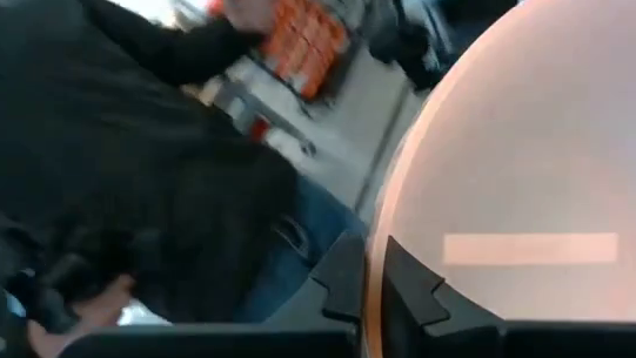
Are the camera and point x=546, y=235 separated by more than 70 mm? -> yes
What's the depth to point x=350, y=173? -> Estimated at 198.6 cm.
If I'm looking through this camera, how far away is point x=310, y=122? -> 208.8 cm from the camera.
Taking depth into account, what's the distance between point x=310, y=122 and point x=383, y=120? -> The distance is about 39.8 cm.
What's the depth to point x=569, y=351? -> It's about 3.4 cm away.
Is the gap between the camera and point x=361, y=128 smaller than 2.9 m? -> yes
